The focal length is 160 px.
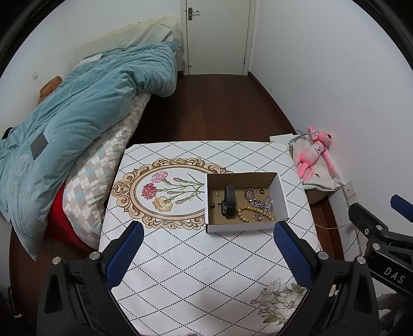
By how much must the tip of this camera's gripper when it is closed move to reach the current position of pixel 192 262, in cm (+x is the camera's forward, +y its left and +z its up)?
(17.4, 3.3, -15.2)

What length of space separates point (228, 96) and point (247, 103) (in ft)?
0.714

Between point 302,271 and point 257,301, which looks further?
point 257,301

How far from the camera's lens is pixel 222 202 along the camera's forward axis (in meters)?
0.377

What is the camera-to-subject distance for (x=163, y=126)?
4.019 ft

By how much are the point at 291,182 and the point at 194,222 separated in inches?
11.81

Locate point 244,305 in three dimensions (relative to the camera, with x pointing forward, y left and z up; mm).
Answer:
(246, -78, -277)

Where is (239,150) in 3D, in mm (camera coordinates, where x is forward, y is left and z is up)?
(485, -97, 78)

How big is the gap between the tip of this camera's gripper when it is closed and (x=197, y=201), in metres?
0.260

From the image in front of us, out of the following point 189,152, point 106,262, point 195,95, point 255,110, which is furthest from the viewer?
point 195,95

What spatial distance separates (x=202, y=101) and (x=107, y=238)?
4.737ft

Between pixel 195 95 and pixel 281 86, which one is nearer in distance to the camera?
pixel 281 86

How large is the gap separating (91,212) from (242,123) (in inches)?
48.41

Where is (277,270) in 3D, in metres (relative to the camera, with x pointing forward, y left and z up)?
(0.290, -0.158, -0.214)

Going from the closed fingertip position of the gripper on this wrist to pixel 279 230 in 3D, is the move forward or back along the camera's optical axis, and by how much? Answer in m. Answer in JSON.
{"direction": "back", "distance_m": 0.033}

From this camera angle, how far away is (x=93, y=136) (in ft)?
1.384

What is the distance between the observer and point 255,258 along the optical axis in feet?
1.011

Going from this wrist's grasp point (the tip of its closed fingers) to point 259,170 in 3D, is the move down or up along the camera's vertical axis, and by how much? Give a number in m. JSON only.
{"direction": "up", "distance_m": 0.049}

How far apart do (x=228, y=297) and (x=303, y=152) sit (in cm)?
83.0

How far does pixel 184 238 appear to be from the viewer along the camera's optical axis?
33.5 centimetres

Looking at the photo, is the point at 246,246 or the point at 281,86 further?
the point at 281,86

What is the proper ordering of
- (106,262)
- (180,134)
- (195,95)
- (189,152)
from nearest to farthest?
(106,262)
(189,152)
(180,134)
(195,95)

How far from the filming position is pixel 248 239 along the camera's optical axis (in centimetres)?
33.5

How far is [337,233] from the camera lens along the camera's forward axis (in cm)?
65.3

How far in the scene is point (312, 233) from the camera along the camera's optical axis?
33.1 centimetres

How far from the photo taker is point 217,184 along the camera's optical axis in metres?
0.385

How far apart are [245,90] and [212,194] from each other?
1649 millimetres
